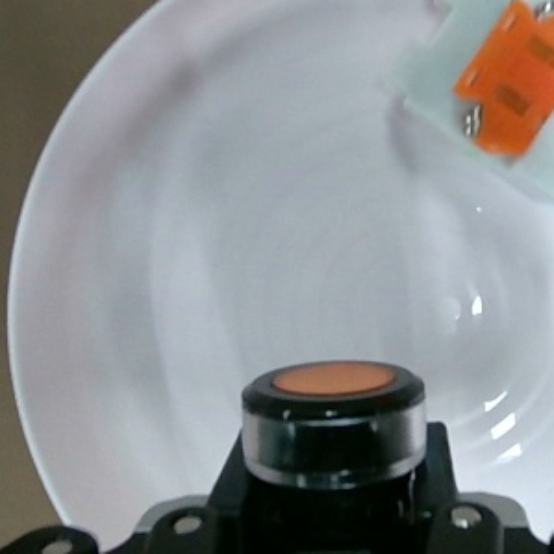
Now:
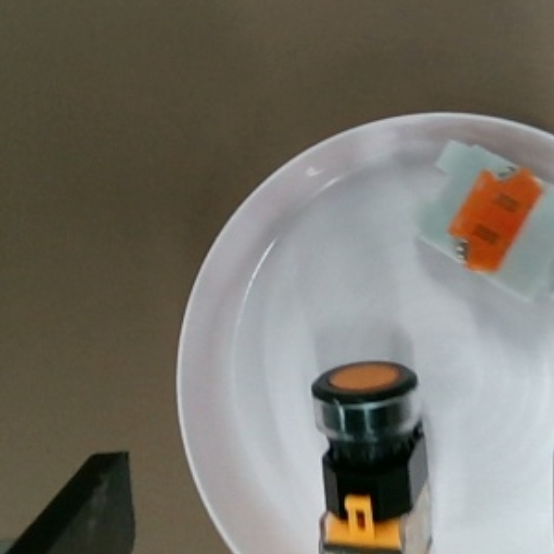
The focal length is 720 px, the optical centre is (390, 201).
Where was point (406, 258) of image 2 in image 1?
[369, 140]
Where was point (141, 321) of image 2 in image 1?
out of view
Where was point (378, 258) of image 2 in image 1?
[327, 138]
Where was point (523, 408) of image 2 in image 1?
[524, 362]
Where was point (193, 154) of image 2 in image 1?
out of view
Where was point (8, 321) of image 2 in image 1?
out of view
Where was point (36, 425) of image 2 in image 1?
out of view
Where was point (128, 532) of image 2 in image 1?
on the gripper
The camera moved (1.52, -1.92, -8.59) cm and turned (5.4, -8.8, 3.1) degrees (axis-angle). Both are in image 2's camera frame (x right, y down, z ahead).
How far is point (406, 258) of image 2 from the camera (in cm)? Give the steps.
Match in image 1: (369, 140)
Lens distortion: small
Without the rotation = (369, 140) rotated by (-5.4, 8.8, -3.1) degrees = (479, 206)
Disparity in x = 479 - 406 = 73 px
Pixels from centre = 479 - 390 = 89 px
Depth = (focal length · move right - pixels from centre · move ahead) / disparity = (720 · 1.52 - 89 · (-8.59)) / 73 = (1094.4 - (-764.51)) / 73 = 1858.91 / 73 = 25.5 cm
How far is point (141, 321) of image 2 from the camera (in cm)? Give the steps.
Match in image 1: out of view, so can't triangulate
Depth by eye ≈ 27.4 cm
